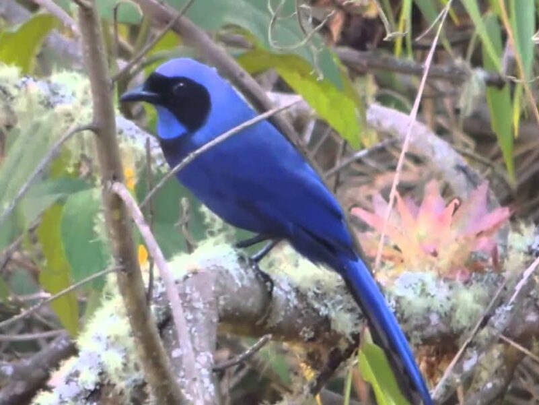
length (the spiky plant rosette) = 102 mm
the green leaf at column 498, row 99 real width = 18 mm
